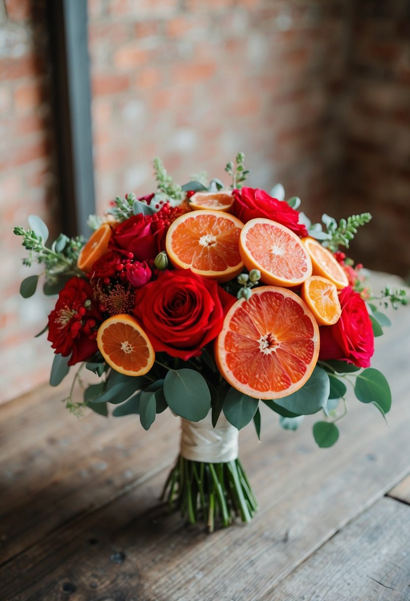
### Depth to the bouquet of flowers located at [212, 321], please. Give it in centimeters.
roughly 74.6 cm

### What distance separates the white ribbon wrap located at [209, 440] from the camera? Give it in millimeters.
roughly 868 mm

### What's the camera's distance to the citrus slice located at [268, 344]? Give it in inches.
roughly 30.3 in

